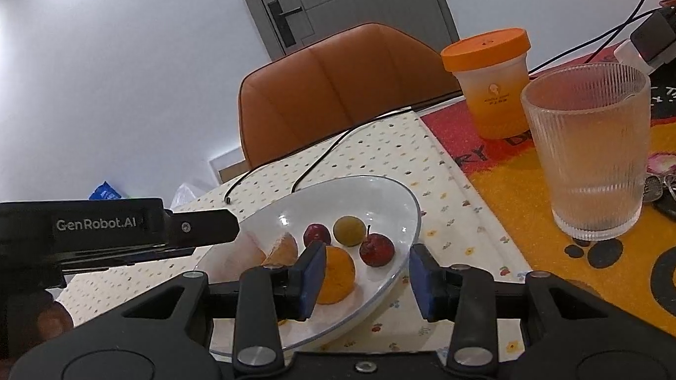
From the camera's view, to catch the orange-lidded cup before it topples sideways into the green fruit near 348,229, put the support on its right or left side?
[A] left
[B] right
A
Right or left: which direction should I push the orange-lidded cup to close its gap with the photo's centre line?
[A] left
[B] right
A
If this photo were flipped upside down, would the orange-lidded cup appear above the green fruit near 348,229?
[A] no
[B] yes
A
